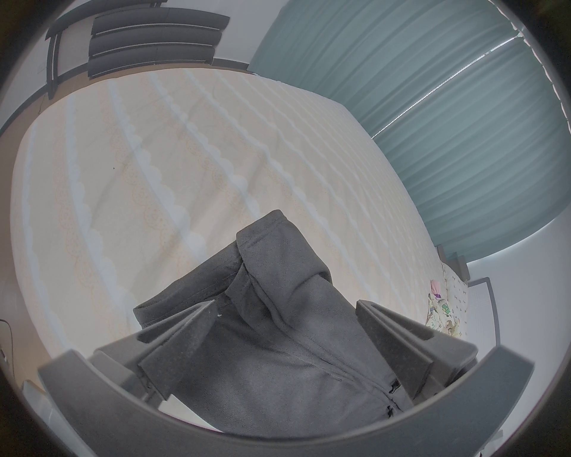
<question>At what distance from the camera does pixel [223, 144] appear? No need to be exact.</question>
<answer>185mm.</answer>
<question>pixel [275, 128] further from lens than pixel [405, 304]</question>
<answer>No.</answer>
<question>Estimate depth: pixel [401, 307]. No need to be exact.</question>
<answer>293mm.</answer>
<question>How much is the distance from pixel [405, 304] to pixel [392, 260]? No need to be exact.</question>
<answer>125mm.</answer>
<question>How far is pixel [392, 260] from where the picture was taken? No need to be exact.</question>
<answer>339mm.</answer>
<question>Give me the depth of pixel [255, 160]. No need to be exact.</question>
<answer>205mm.</answer>
